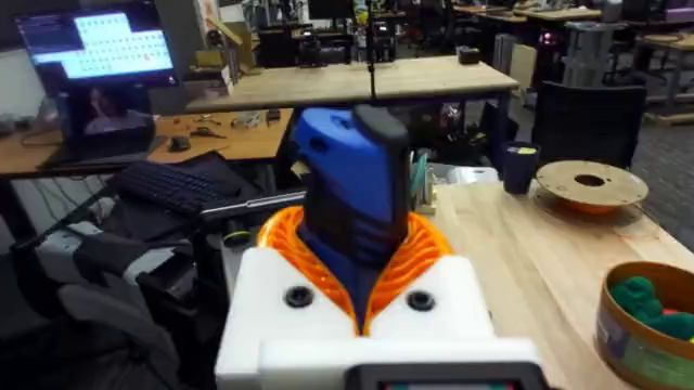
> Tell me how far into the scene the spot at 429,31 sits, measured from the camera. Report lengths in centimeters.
~508.6 cm
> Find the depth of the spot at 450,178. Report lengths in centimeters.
~102.7 cm
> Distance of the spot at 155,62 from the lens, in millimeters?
~1808 mm
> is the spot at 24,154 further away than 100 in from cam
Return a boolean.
False
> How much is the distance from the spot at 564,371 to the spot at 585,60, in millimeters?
~3659 mm
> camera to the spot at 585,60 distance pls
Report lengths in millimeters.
~3414 mm
